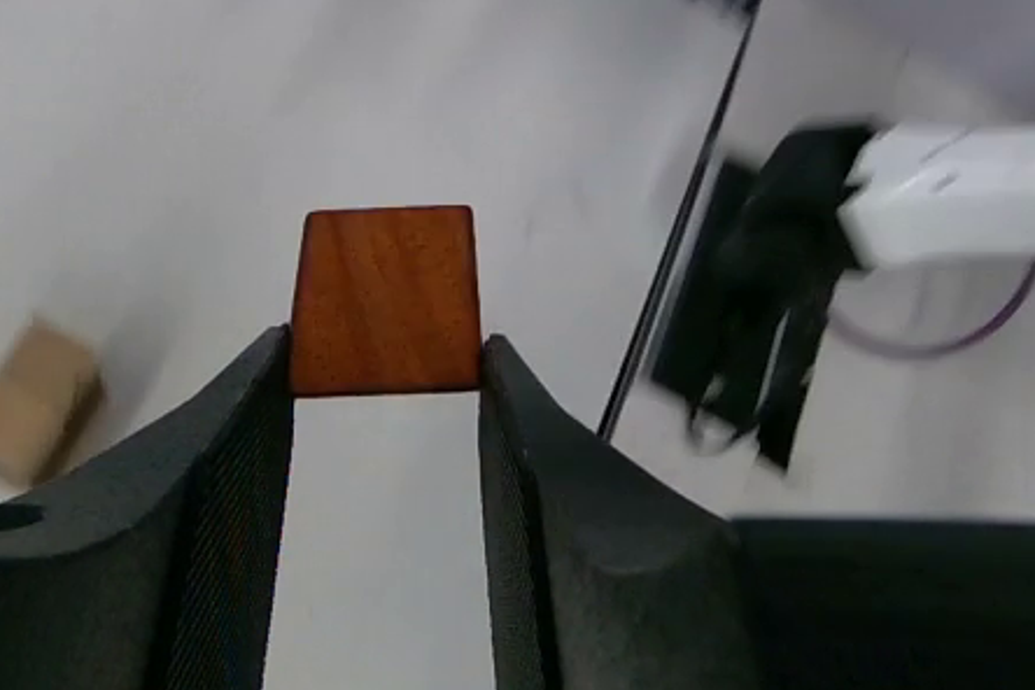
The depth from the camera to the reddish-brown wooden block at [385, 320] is 14.1 centimetres.
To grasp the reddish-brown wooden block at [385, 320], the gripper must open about 2.9 centimetres.
